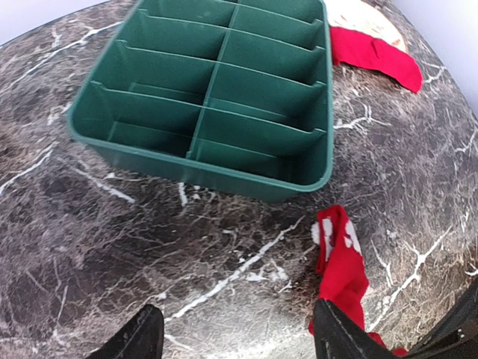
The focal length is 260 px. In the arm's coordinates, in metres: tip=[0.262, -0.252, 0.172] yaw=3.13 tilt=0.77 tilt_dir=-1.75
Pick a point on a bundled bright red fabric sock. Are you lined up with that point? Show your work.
Bundled bright red fabric sock: at (354, 48)
Spot straight below the gripper: (210, 286)
Error right in the picture ≈ 0.216 m
Error up in the picture ≈ 0.327 m
Picture right, in the arm's axes = (cos(yaw), sin(yaw)) = (cos(3.13), sin(3.13)) = (-1.000, 0.012)
Picture up, in the arm's axes = (-sin(yaw), cos(yaw)) = (-0.012, -1.000)
Move = error right · picture right + error up · picture up = 0.216 · (-1.000, 0.012) + 0.327 · (-0.012, -1.000) = (-0.220, -0.324) m
Goal = tip + move = (0.262, -0.252) + (-0.220, -0.324) = (0.042, -0.576) m
Length of the move = √((-0.220)² + (-0.324)²) = 0.392 m
Lined up (within 0.02 m)? 0.392 ≥ 0.02, so no
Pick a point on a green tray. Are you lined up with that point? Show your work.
Green tray: at (208, 93)
Spot straight below the gripper: (210, 286)
Error right in the picture ≈ -0.009 m
Error up in the picture ≈ 0.173 m
Picture right, in the arm's axes = (cos(yaw), sin(yaw)) = (cos(3.13), sin(3.13)) = (-1.000, 0.012)
Picture up, in the arm's axes = (-sin(yaw), cos(yaw)) = (-0.012, -1.000)
Move = error right · picture right + error up · picture up = -0.009 · (-1.000, 0.012) + 0.173 · (-0.012, -1.000) = (0.007, -0.173) m
Goal = tip + move = (0.262, -0.252) + (0.007, -0.173) = (0.269, -0.425) m
Length of the move = √(0.007² + (-0.173)²) = 0.173 m
Lined up (within 0.02 m)? 0.173 ≥ 0.02, so no
